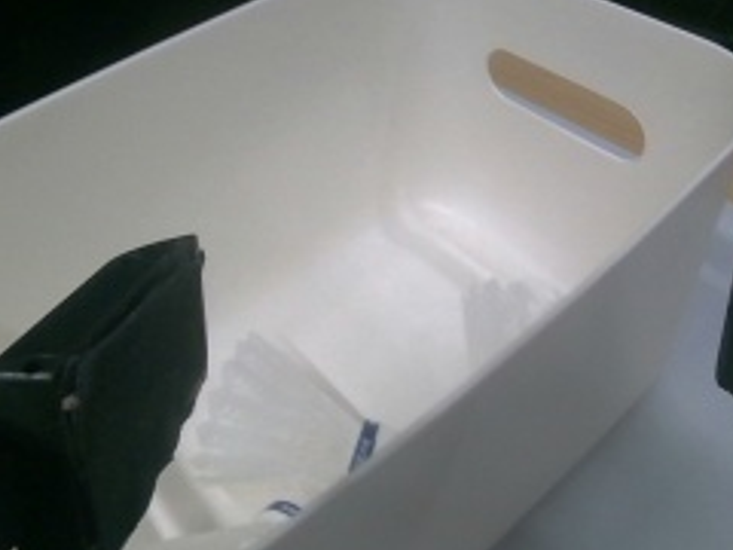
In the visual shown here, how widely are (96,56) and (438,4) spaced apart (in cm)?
92.8

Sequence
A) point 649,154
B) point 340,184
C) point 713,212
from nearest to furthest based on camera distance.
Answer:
point 713,212 → point 649,154 → point 340,184

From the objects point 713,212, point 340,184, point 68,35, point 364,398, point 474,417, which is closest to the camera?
point 474,417

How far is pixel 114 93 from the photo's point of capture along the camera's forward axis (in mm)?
247

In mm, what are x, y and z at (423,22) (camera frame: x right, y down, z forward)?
(26, -116, 298)

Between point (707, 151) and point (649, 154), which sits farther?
point (649, 154)

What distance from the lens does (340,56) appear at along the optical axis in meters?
0.300

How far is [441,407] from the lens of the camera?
0.136m

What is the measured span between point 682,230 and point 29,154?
21.8 centimetres

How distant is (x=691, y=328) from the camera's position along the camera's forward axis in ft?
0.997

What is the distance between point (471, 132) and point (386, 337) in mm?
108

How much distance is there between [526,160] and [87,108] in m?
0.186

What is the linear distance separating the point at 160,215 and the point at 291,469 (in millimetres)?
123

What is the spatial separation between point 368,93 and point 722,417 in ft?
0.707

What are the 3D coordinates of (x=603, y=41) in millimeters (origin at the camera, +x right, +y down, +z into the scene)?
(87, -86, 235)

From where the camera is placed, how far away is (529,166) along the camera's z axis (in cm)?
30.4

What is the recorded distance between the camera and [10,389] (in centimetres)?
6.2

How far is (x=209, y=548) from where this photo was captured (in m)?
0.255

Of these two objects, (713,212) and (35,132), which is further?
(35,132)

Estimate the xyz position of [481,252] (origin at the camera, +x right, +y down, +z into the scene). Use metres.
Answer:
(0.060, -0.012, 0.344)

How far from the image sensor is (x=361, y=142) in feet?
1.110

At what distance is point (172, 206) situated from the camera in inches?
11.42

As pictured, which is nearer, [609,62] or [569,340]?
[569,340]
